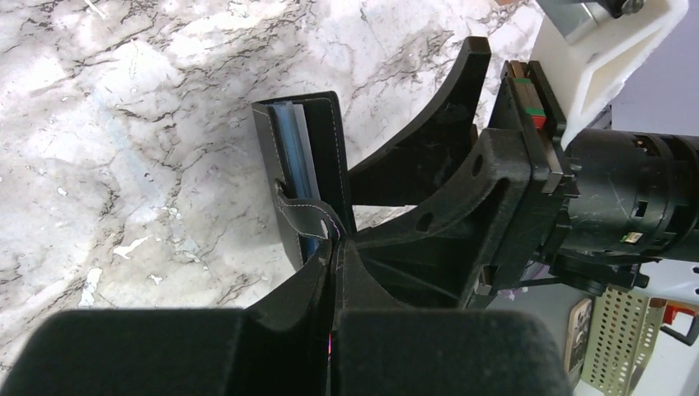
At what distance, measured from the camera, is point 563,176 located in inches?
4.66

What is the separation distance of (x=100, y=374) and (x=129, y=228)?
0.206 m

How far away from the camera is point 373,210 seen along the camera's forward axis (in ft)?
1.046

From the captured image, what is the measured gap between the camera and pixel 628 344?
26.81 inches

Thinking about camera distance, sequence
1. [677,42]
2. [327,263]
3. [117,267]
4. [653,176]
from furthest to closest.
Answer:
[677,42], [117,267], [653,176], [327,263]

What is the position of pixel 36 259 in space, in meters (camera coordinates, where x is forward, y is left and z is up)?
(0.182, 0.163, -0.029)

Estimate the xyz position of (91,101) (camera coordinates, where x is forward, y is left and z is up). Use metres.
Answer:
(0.184, 0.136, 0.052)

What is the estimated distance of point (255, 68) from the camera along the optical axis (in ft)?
0.761

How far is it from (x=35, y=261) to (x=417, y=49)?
0.305m

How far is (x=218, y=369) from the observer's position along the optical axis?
0.031 meters

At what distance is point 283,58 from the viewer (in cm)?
24.2

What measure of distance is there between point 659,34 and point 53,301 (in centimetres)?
28.7

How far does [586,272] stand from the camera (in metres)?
0.353

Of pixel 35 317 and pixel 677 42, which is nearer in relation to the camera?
pixel 35 317

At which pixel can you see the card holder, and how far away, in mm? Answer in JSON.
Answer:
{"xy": [299, 148], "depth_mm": 182}

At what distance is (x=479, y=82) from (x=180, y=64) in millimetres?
166

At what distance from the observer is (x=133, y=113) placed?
7.71 inches

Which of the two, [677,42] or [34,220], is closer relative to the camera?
[34,220]
